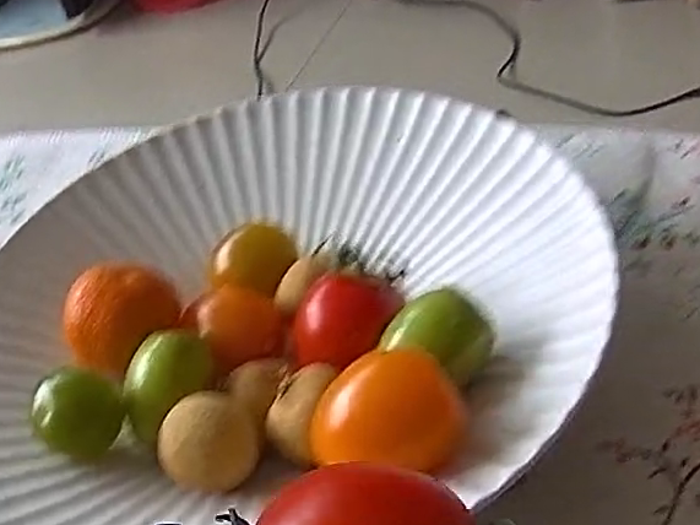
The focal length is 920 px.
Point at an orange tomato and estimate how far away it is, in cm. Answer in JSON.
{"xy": [240, 320], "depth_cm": 26.9}
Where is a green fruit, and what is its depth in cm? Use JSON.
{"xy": [77, 409], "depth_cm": 24.0}
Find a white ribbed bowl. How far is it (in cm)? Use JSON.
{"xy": [438, 187], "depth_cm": 30.2}
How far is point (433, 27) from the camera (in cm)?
109.7
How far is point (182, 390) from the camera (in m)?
0.25
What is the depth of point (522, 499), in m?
0.24
